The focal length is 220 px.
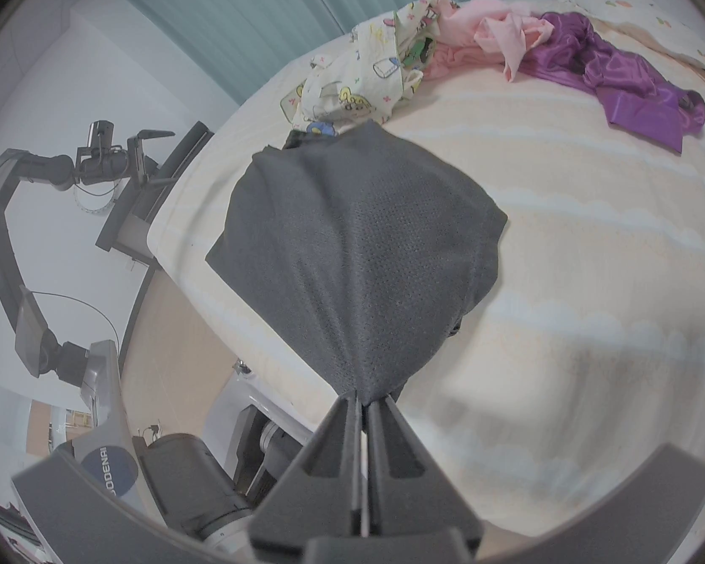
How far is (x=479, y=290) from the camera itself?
10.6 centimetres

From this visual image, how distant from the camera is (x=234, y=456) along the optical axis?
1.154 feet

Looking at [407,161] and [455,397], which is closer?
[455,397]

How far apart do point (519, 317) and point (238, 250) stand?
9.53 inches

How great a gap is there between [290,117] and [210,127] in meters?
2.60

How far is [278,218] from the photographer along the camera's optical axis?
18.3 centimetres

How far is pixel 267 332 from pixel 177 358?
165.9cm

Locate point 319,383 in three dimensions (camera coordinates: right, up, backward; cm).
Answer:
(-2.2, -6.9, -13.9)

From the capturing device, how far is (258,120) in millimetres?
517

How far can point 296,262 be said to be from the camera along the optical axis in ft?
0.49

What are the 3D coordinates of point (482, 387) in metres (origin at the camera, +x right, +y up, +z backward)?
(0.065, -0.053, -0.094)

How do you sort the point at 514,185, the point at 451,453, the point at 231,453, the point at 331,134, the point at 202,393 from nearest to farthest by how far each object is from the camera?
1. the point at 451,453
2. the point at 514,185
3. the point at 331,134
4. the point at 231,453
5. the point at 202,393

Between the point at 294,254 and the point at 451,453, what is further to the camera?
the point at 294,254

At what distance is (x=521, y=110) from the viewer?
13.8cm

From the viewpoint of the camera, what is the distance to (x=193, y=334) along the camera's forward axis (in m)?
1.24

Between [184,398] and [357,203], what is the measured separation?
161.4 centimetres

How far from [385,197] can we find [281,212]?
10.5 centimetres

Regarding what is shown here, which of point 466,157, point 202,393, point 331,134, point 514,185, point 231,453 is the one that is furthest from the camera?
point 202,393

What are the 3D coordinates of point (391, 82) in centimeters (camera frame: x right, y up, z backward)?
(3.9, 20.1, -17.1)

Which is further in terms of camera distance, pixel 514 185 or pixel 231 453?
pixel 231 453

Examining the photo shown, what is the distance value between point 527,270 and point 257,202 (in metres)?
0.25

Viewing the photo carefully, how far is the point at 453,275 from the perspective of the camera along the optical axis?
103 millimetres

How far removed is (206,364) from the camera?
1069 mm
